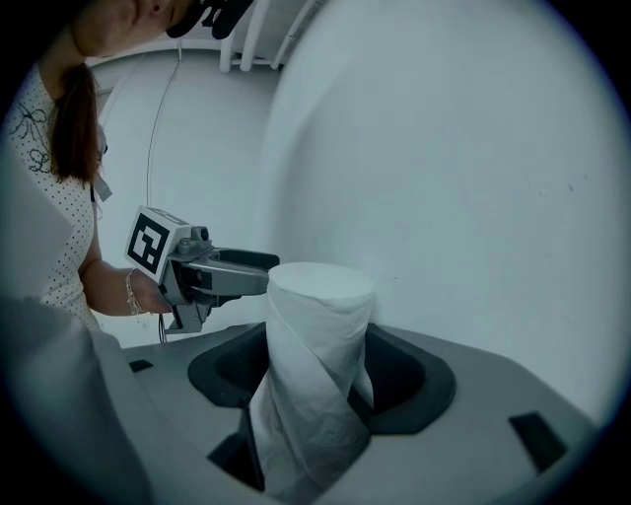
The range from the camera to pixel x=335, y=241 is 146 millimetres.
The estimated depth of pixel x=446, y=213 from the camera is 61 millimetres.
The depth of pixel x=210, y=195 is 837 millimetres.
Of pixel x=296, y=211 and pixel x=397, y=206, the more remote from the camera is pixel x=296, y=211.
From the lens, pixel x=351, y=123 is about 123 millimetres away.
Relative to the camera, pixel x=336, y=252 sits at a depth of 143 millimetres.
The vector from pixel x=446, y=213 to pixel x=336, y=252 has a length of 97 millimetres.
